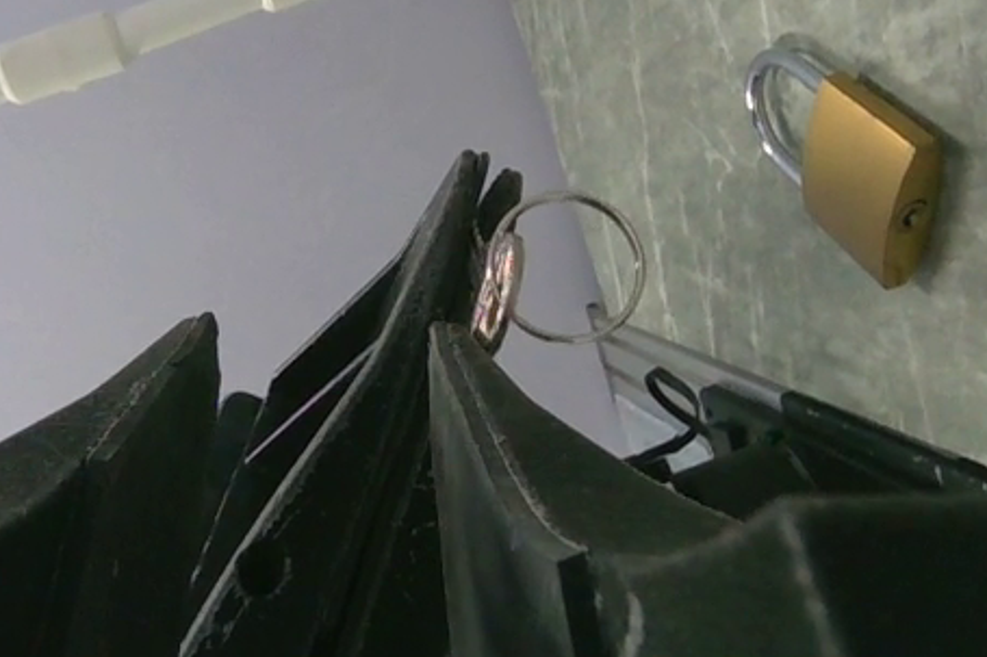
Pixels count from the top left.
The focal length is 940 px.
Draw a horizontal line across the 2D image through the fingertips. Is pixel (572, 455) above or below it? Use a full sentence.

Pixel (572, 455) appears below the fingertips in the 2D image.

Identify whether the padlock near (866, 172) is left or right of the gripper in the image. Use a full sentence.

Relative to my fingers, the padlock near (866, 172) is on my right.

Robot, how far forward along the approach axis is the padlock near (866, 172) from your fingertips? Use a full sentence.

The approach-axis offset between the TCP and the padlock near (866, 172) is 5.7 in.

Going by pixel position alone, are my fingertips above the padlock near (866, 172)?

No.

